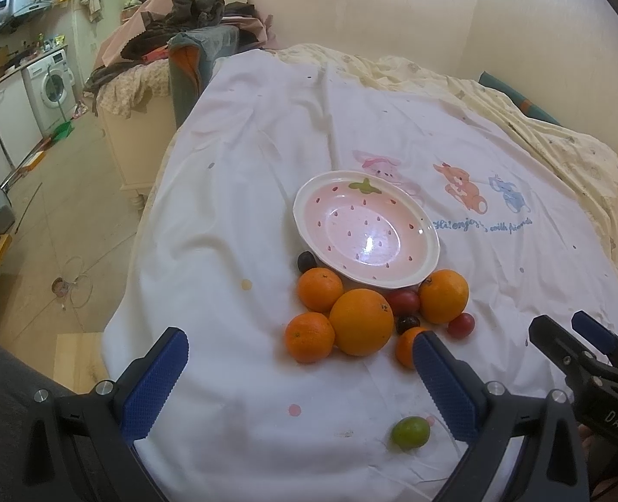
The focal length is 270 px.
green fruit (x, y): [410, 432]
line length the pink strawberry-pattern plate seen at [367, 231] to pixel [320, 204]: 2.9 inches
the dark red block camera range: not found
